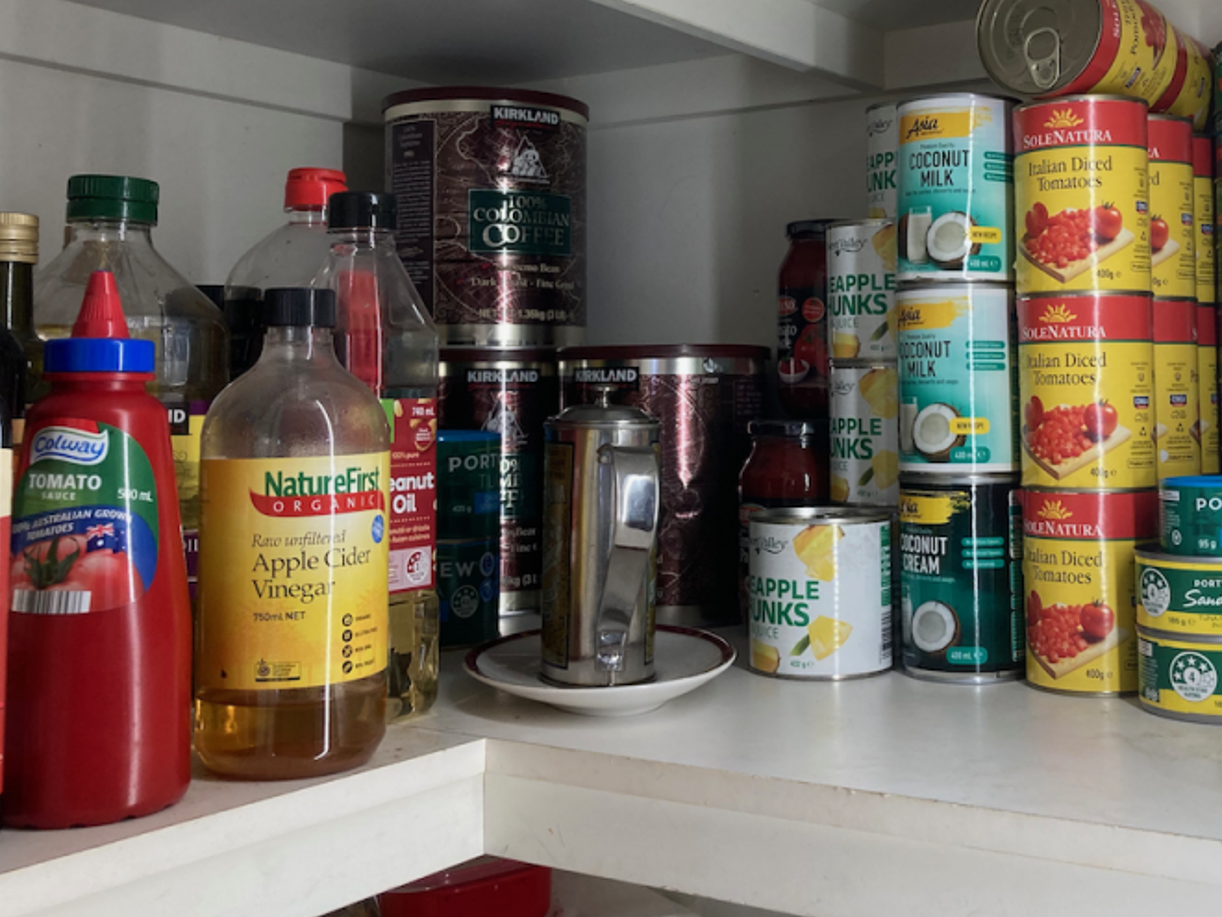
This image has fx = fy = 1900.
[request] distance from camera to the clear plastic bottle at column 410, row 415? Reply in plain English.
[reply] Around 35.1 inches.
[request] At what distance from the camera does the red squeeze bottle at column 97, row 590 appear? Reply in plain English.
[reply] I'd estimate 28.1 inches.
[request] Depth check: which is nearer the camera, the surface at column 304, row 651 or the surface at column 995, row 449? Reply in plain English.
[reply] That would be the surface at column 304, row 651.
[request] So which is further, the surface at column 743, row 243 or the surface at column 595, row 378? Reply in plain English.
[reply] The surface at column 743, row 243, it's more distant.
